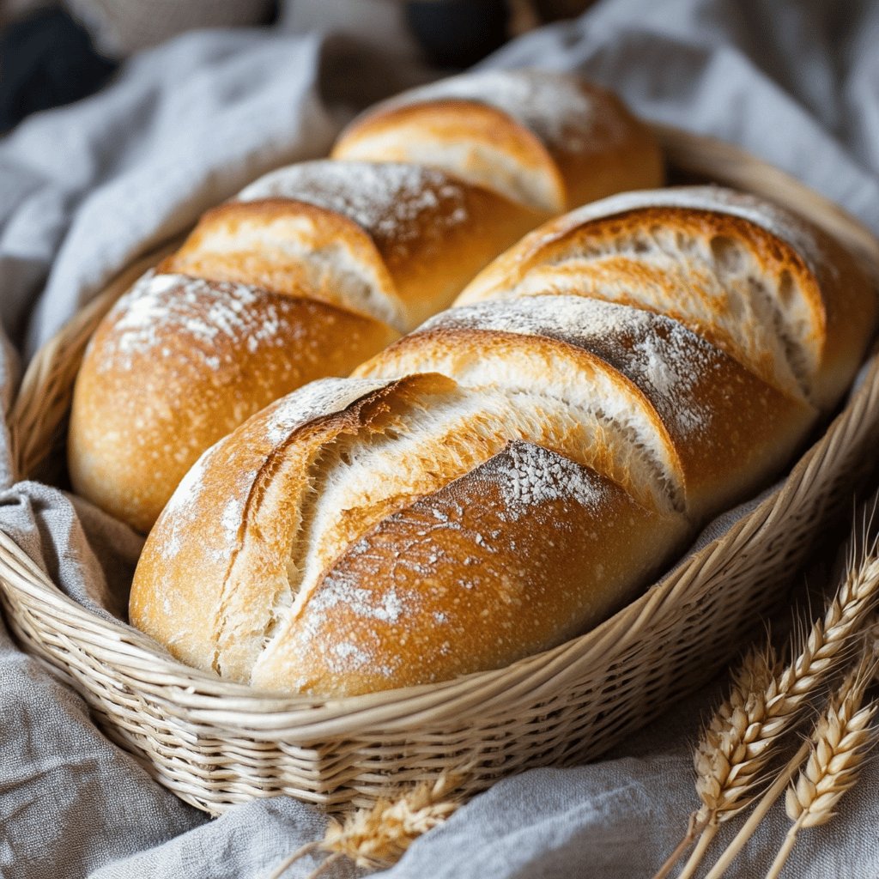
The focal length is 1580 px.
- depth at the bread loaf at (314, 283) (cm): 51.4
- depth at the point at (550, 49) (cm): 68.5
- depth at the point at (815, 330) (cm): 49.4
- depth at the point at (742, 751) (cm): 40.9
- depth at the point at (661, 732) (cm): 45.8
